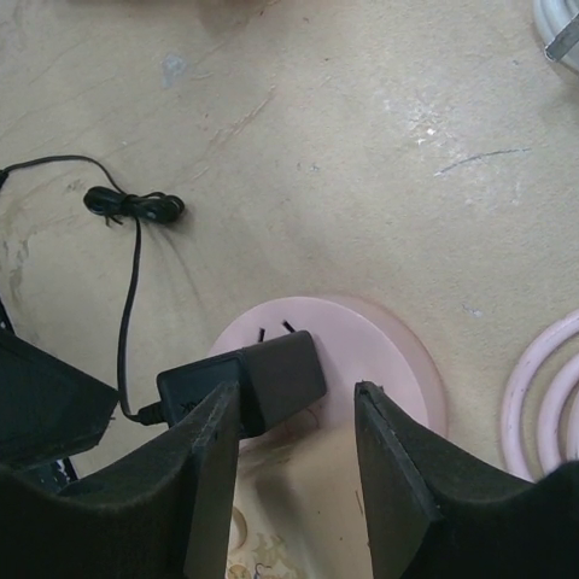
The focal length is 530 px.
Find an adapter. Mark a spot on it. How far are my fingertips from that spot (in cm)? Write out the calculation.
Where the fingertips would meet: at (298, 390), depth ≈ 14.8 cm
Adapter: at (275, 373), depth ≈ 16.6 cm
Forward = object depth − fingertip depth = 16.6 − 14.8 = 1.8 cm
Right of the fingertips ≈ -0.7 cm
Down from the fingertips ≈ -0.2 cm
Total distance = √(forward² + right² + down²) = √(1.8² + (-0.7)² + (-0.2)²) = 1.9 cm
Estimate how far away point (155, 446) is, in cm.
9.3
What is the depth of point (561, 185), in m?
0.188
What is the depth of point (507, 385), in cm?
19.7
